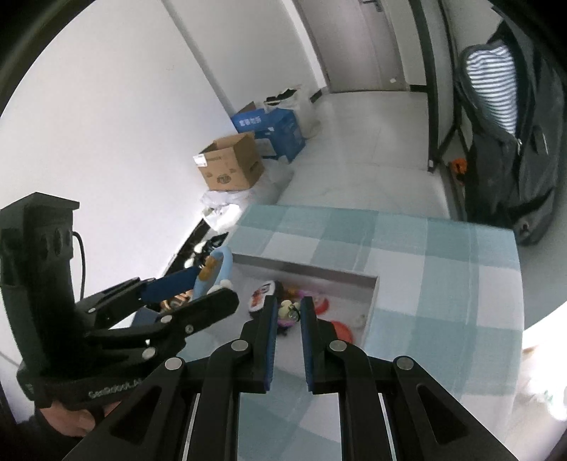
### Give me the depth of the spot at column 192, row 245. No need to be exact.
41 inches

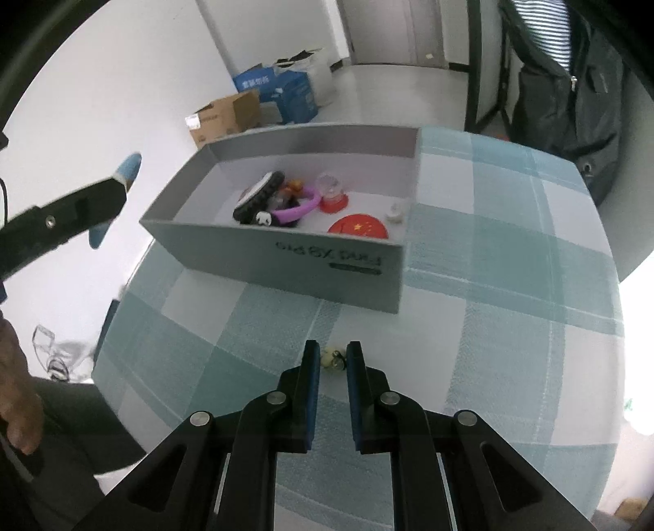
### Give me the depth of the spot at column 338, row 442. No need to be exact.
4 inches

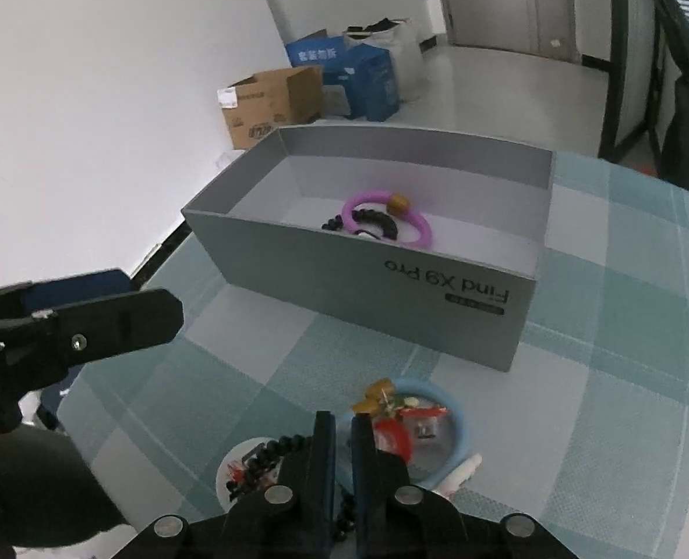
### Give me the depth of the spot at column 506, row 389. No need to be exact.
6 inches

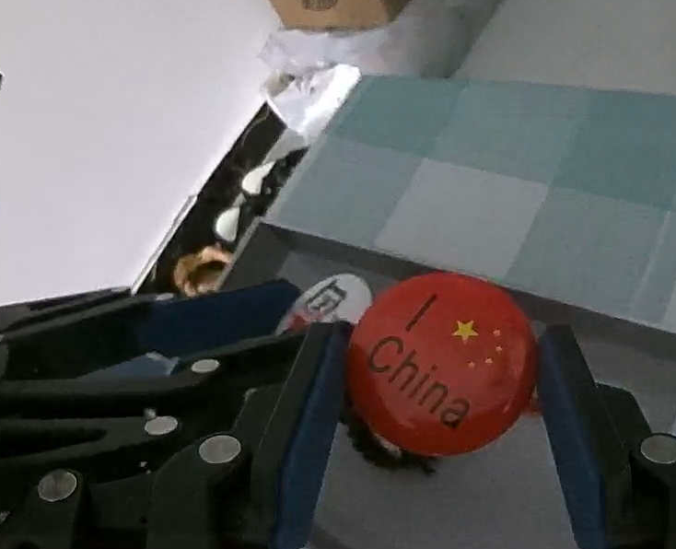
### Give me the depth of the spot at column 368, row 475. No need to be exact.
9 inches

